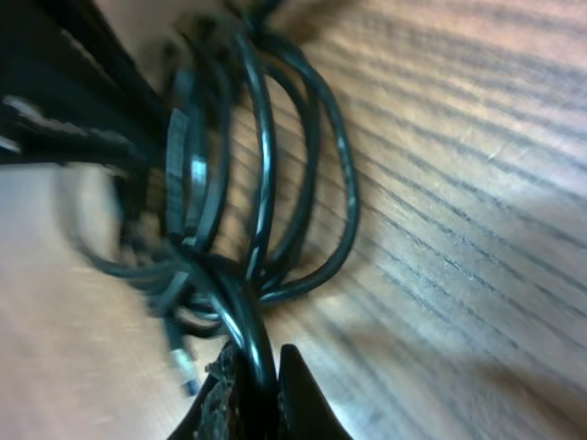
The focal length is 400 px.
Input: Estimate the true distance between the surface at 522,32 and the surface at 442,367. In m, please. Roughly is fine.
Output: 0.10 meters
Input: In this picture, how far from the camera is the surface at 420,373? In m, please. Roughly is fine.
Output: 0.12 meters
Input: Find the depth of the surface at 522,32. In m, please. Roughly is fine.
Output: 0.12 meters
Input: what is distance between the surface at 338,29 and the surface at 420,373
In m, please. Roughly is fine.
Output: 0.13 meters
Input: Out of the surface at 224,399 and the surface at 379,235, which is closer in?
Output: the surface at 224,399
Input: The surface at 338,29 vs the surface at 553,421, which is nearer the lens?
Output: the surface at 553,421
